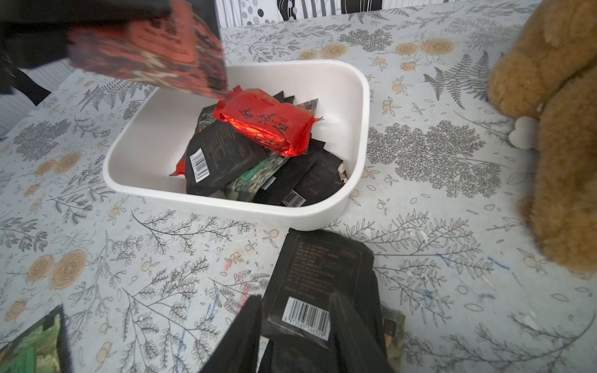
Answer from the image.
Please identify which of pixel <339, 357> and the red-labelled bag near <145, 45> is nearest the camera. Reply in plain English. Of pixel <339, 357> and the red-labelled bag near <145, 45>, the one in front from the camera's view is pixel <339, 357>.
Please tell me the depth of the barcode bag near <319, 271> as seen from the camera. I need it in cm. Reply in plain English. Along the camera's viewing axis, the barcode bag near <319, 271> is 17.1 centimeters out.
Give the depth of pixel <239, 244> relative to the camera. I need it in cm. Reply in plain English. Looking through the camera, pixel <239, 244> is about 20.6 centimeters away.
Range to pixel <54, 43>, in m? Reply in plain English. Pixel <54, 43> has a depth from the camera of 0.098 meters.
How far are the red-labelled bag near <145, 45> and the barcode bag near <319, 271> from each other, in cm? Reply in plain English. Taking depth into account, the red-labelled bag near <145, 45> and the barcode bag near <319, 271> are 18.4 centimeters apart.
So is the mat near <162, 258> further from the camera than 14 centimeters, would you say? Yes
